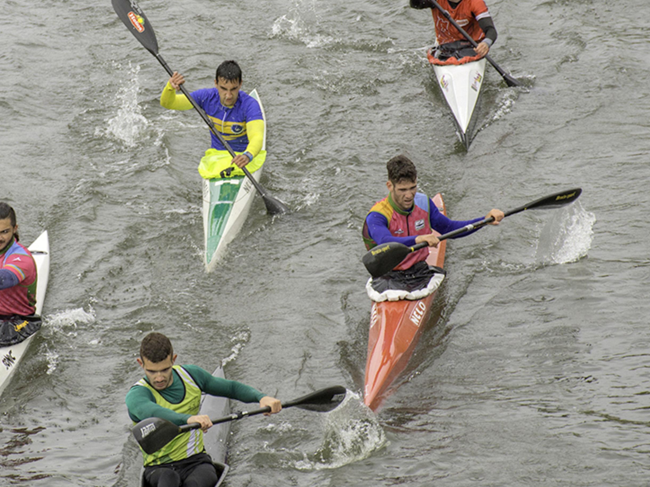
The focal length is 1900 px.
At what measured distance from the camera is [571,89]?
22.0 meters

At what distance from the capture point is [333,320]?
1600cm

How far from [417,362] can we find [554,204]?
6.56ft

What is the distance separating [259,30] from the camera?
26299 mm

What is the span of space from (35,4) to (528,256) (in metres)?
13.4

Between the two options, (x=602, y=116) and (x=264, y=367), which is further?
(x=602, y=116)

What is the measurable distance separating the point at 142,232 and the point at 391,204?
4.71 meters

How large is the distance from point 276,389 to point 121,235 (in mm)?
4672

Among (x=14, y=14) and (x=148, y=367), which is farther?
(x=14, y=14)

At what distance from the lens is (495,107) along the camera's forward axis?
21771 millimetres

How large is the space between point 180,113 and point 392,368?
395 inches

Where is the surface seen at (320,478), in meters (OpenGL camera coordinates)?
(-0.03, -1.59, -12.93)

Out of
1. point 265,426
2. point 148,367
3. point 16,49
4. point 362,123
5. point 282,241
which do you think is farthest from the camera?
point 16,49

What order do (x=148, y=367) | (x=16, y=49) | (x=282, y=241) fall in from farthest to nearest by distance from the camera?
(x=16, y=49) > (x=282, y=241) > (x=148, y=367)

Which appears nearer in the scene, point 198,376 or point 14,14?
point 198,376

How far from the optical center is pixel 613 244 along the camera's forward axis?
16.8m

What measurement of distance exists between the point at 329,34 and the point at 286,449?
13.2m

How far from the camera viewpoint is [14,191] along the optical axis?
801 inches

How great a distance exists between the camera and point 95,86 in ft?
79.8

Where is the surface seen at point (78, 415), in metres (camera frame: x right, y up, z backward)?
(-1.88, -1.32, -14.50)

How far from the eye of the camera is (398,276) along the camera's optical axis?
593 inches

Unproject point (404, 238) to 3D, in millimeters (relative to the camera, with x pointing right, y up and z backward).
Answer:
(597, 35, -14437)

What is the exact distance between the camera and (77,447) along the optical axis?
13.8m
